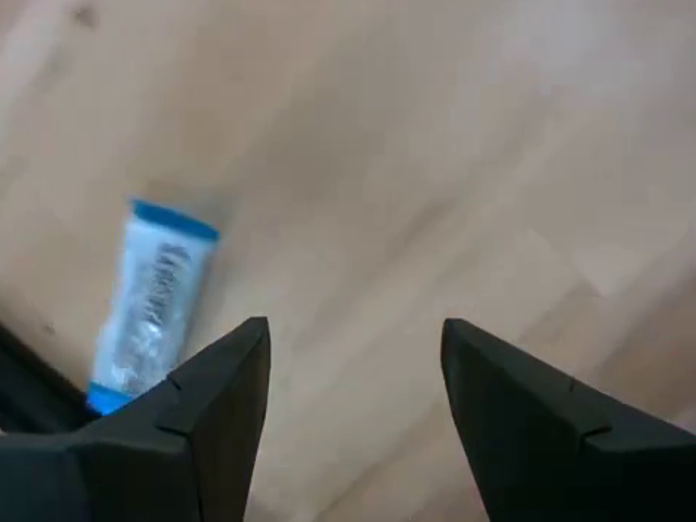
> Am I to the right of the blue packet, meaning I should slide left?
A) No
B) Yes
B
> How much more must the gripper move forward for its fingers to be level with the blue packet?
A) 25cm
B) 6cm
C) 12cm
B
